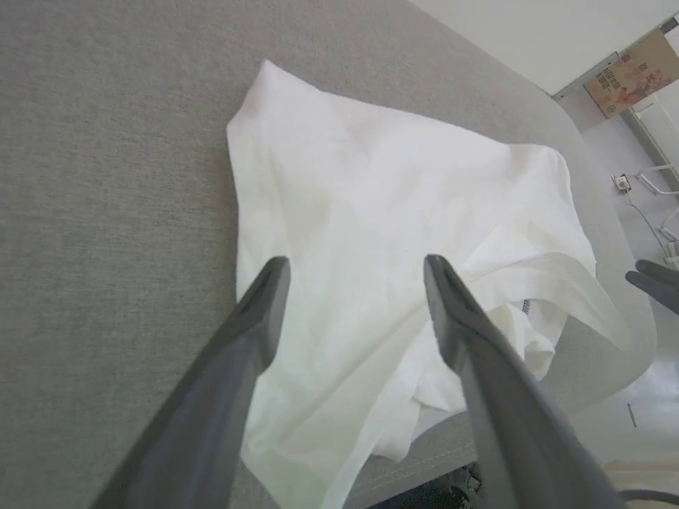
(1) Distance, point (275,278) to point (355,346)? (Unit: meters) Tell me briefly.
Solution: The direct distance between point (275,278) and point (355,346) works out to 0.079 meters.
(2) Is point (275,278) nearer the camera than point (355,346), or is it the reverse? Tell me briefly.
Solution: Of point (275,278) and point (355,346), the camera is closer to point (275,278).
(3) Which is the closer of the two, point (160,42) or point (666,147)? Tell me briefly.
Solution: Out of point (160,42) and point (666,147), closest to the camera is point (160,42).
